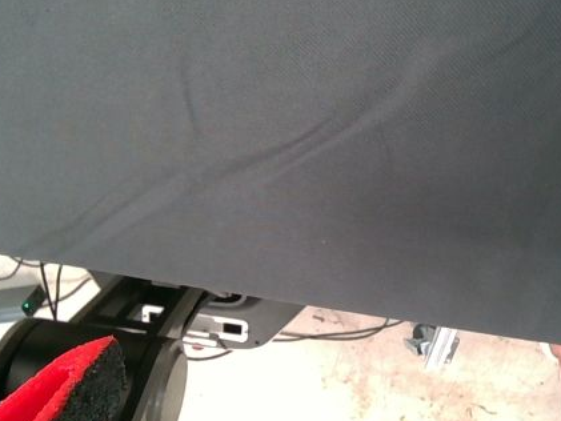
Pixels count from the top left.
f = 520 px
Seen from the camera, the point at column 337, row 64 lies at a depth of 7.6 inches.
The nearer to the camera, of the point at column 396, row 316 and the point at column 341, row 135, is the point at column 341, row 135.
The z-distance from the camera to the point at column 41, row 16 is 7.8 inches.
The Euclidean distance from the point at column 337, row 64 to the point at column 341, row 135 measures 1.1 inches.
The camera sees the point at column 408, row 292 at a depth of 9.5 inches.
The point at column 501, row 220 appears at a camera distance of 8.4 inches.
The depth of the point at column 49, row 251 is 10.0 inches.
